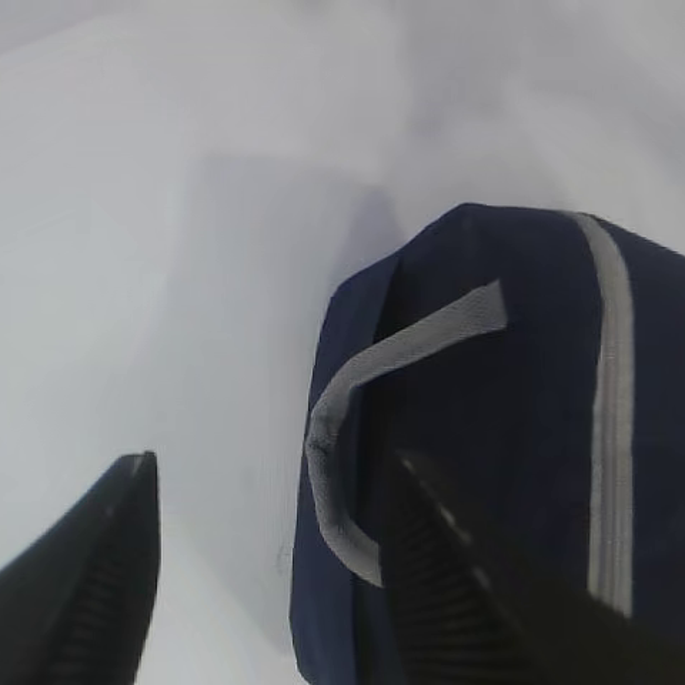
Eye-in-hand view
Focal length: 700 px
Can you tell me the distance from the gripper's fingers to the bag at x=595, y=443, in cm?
20.3 centimetres
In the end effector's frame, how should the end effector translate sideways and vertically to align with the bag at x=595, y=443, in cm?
12.8 centimetres right, 7.1 centimetres down
